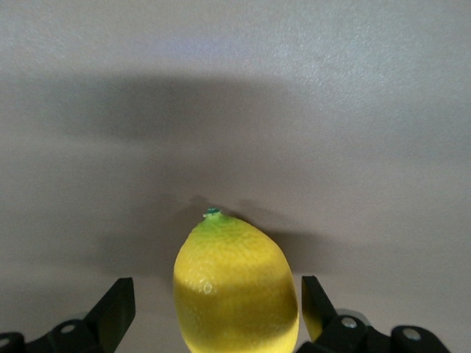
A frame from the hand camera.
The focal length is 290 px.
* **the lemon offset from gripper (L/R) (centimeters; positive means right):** +0.9
